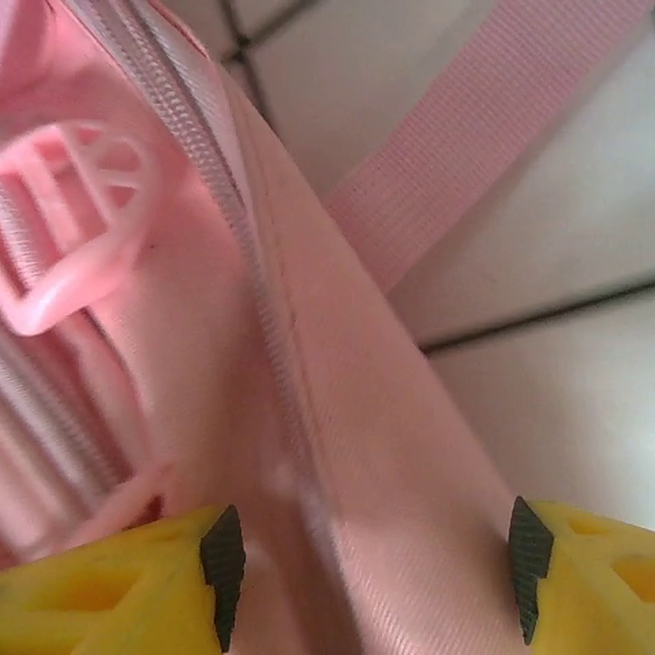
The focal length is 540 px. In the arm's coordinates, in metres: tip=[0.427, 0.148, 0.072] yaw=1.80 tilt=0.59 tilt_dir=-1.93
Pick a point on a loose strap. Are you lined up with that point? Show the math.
Loose strap: at (512, 116)
Spot straight below the gripper: (373, 532)
Gap right in the image ~ 0.008 m
Gap up in the image ~ 0.078 m
Image right, in the arm's axes = (cos(yaw), sin(yaw)) = (cos(1.80), sin(1.80)) = (-0.227, 0.974)
Image up, in the arm's axes = (-sin(yaw), cos(yaw)) = (-0.974, -0.227)
Move = gap right * image right + gap up * image up = 0.008 * (-0.227, 0.974) + 0.078 * (-0.974, -0.227) = (-0.078, -0.010) m
Goal = tip + move = (0.427, 0.148) + (-0.078, -0.010) = (0.349, 0.138) m
Length of the move = sqrt((-0.078)**2 + (-0.010)**2) = 0.079 m
Lined up (within 0.02 m)? 0.079 >= 0.02, so no
